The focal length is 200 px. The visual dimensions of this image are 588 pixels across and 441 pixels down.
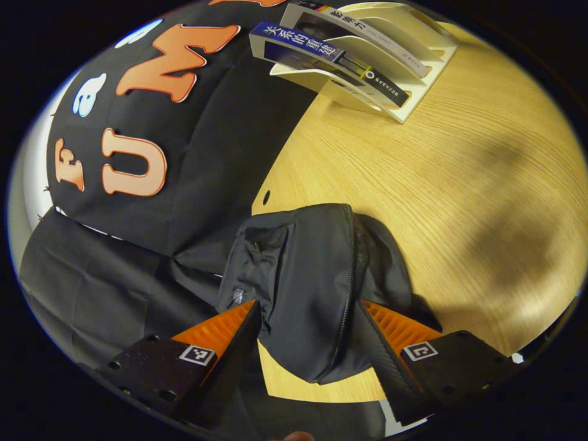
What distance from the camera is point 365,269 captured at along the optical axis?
0.556 ft

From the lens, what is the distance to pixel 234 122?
0.584 meters

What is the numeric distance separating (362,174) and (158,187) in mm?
794

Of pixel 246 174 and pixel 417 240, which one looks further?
pixel 246 174

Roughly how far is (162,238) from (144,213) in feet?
0.674

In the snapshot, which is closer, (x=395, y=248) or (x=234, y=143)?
(x=395, y=248)

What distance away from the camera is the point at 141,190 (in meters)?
0.659

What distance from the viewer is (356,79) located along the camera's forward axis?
175mm

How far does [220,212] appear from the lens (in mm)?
876

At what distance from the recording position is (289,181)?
21.79 inches

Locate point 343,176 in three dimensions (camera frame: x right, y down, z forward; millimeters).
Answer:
(87, -90, 331)

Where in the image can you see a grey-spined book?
(362, 31)

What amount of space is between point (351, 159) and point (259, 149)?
47.9cm

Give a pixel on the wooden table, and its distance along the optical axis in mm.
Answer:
[460, 184], 146 mm

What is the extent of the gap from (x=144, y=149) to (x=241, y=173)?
1.379ft

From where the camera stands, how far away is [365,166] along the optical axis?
286 millimetres

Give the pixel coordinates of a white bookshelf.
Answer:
(417, 92)

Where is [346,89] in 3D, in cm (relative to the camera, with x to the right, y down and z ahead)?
(7.2, -21.1, 21.2)

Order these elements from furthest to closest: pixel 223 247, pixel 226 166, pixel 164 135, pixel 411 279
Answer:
1. pixel 223 247
2. pixel 226 166
3. pixel 164 135
4. pixel 411 279

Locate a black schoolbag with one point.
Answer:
(307,275)

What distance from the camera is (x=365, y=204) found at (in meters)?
0.264

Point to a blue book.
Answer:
(301, 49)
